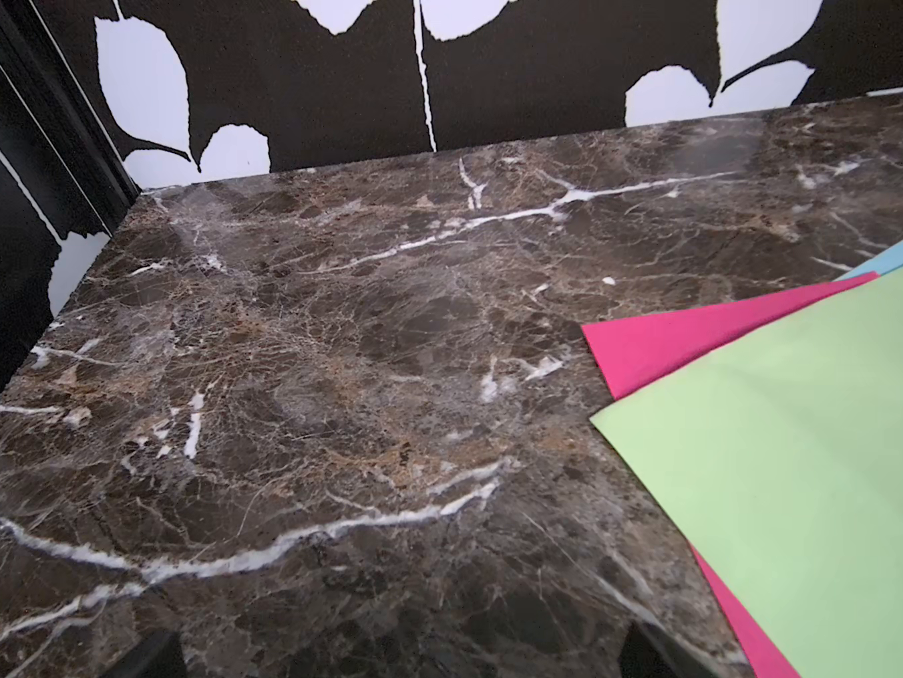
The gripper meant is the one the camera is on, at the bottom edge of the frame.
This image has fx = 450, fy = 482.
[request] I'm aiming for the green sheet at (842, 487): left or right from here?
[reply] right
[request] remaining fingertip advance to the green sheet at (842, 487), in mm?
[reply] 69
